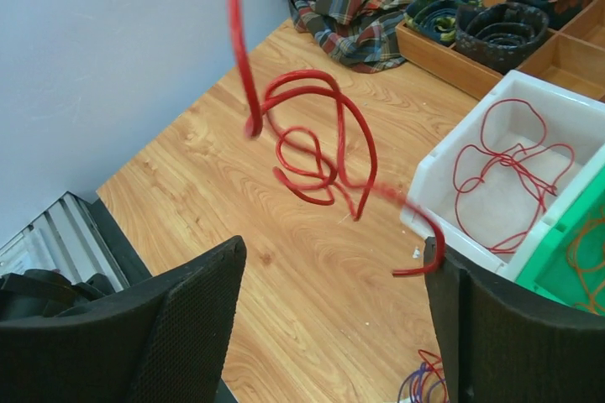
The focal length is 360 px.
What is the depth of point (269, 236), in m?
0.44
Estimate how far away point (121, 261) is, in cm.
49.6
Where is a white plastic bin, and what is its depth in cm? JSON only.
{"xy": [589, 125], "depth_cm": 32.3}
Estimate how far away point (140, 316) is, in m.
0.07
